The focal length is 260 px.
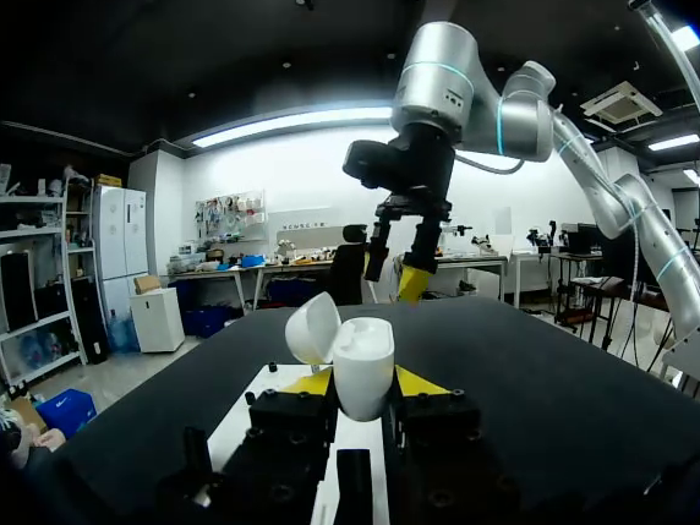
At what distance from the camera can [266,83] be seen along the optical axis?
100.59 inches

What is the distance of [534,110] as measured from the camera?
223 millimetres

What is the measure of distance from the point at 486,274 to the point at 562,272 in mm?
970

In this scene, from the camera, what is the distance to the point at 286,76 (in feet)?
8.271

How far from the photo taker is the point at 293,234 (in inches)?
123.01

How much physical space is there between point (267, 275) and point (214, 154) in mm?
2068

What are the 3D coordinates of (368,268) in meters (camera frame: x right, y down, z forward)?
(0.025, 0.008, 0.337)

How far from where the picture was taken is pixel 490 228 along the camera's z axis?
2870 mm

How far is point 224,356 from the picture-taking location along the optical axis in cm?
38.0

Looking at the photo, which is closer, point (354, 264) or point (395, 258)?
point (354, 264)

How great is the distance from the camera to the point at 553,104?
7.369ft

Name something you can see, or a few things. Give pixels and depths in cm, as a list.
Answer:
- case (362, 368): 9.6 cm

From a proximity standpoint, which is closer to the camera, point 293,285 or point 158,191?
point 293,285

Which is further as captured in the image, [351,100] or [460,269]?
[460,269]

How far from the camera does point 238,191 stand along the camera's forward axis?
3.177 m

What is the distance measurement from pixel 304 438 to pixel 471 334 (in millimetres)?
423

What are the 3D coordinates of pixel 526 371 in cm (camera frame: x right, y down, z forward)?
(22.7, 14.1, 25.5)

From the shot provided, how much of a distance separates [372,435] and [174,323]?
9.018ft
